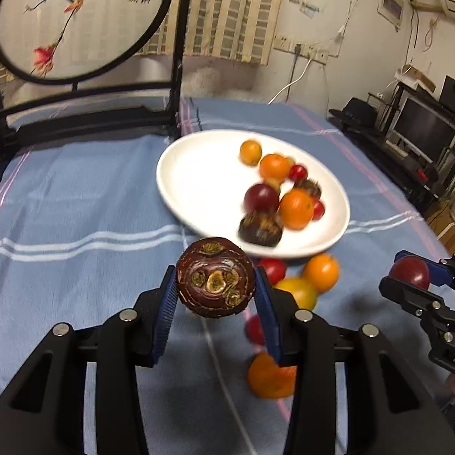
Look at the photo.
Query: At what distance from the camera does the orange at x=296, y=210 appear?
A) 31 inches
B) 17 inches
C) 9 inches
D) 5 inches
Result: C
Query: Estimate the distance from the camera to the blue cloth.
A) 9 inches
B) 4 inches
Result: A
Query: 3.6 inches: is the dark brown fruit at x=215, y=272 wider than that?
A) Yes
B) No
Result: B
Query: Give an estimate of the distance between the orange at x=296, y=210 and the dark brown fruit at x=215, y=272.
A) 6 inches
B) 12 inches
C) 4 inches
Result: A
